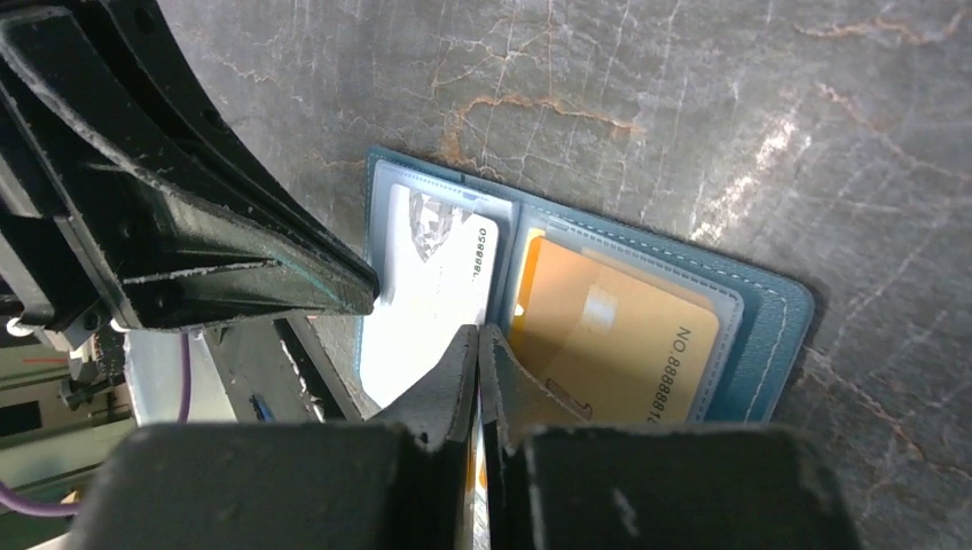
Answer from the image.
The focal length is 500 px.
Prompt: Turn this picture through a full turn: is the wallet then on the left or right of it?
Response: right

Prompt: Starting from the centre of the picture, which direction leads toward the wallet, right or left?
Response: right

